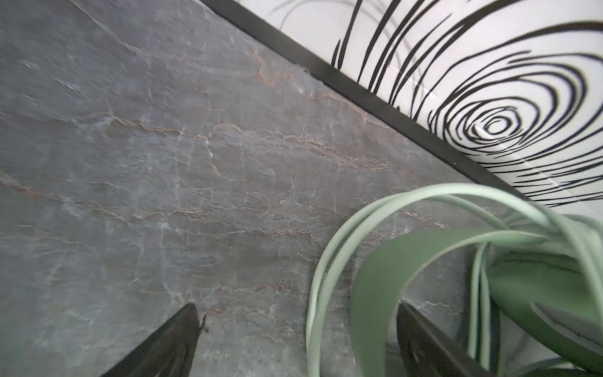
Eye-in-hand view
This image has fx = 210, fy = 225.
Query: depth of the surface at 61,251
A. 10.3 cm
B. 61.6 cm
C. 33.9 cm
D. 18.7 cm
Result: A. 10.3 cm
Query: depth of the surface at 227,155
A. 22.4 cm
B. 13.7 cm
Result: B. 13.7 cm
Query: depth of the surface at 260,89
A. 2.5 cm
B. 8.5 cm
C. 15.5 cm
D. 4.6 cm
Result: C. 15.5 cm
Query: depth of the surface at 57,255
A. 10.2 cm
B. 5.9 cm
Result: A. 10.2 cm
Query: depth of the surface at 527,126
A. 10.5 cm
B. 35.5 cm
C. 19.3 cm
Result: C. 19.3 cm
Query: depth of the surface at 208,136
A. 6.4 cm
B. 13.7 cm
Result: B. 13.7 cm
